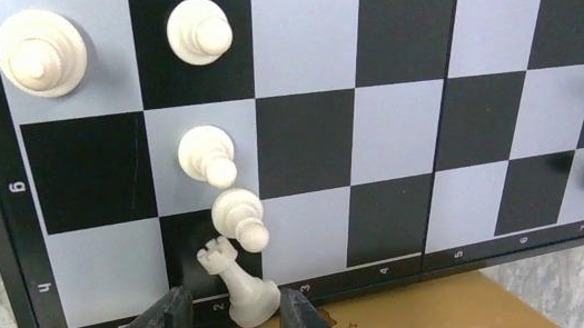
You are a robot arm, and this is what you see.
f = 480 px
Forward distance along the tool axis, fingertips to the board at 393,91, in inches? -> About 2.0 inches
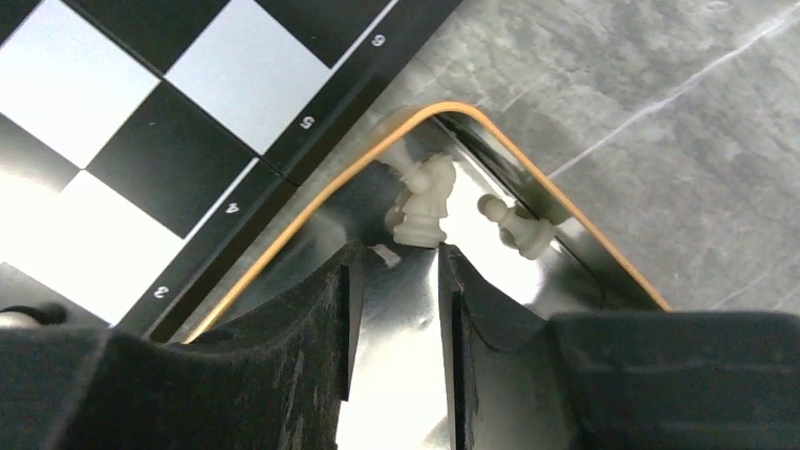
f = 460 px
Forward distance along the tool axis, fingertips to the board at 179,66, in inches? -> About 0.9 inches
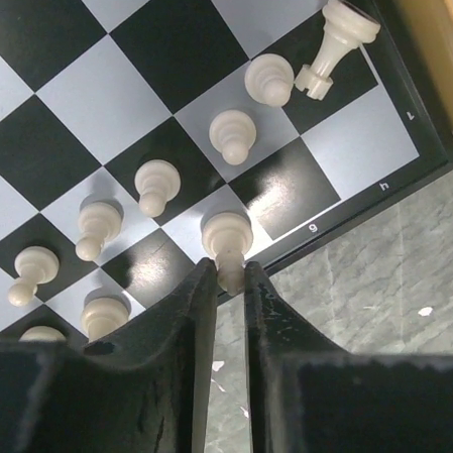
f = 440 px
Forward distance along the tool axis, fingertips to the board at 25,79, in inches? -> About 1.5 inches
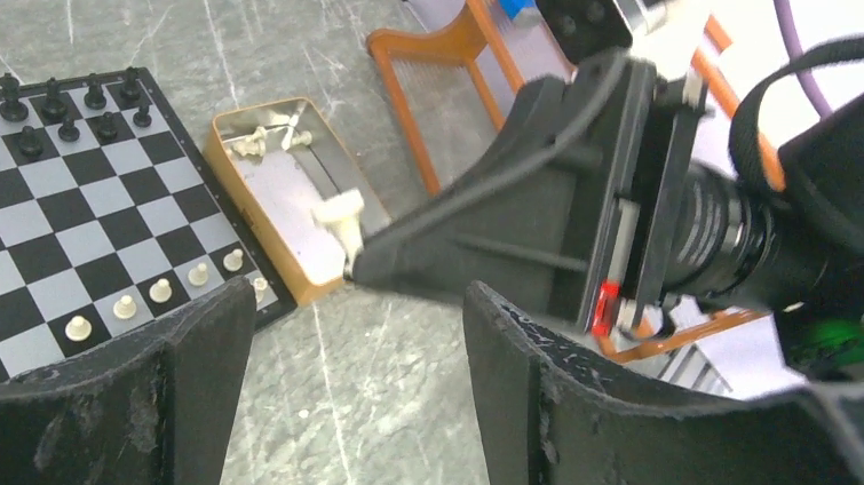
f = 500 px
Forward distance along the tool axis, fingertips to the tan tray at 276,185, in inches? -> About 10.8 inches
